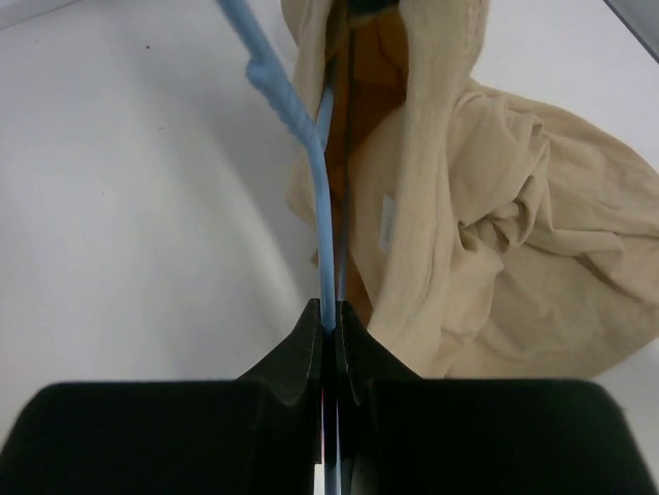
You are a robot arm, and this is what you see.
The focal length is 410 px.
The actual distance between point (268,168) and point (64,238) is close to 17.0 cm.
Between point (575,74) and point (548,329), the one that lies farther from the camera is point (575,74).
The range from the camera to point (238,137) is 35.6 cm.
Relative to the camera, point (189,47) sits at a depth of 37.9 cm.
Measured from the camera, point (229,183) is 34.2 cm away.
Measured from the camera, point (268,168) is 34.9 cm away.
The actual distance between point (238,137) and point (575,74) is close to 34.6 cm.
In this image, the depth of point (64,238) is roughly 31.5 cm.
